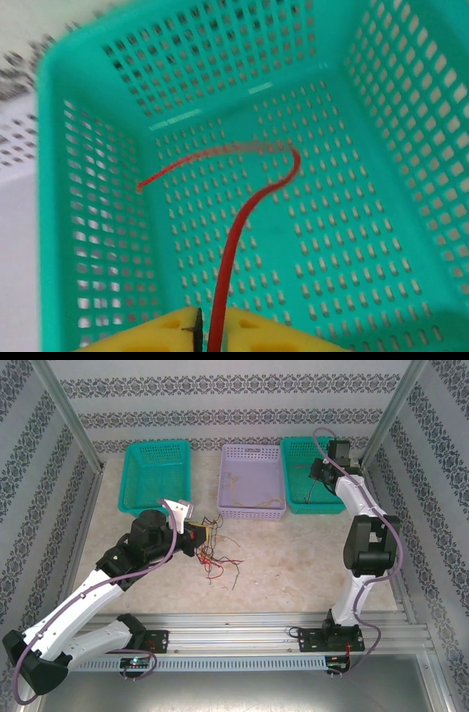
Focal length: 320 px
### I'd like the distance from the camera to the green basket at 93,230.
It's 21.6 cm away.

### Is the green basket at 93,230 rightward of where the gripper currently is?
No.

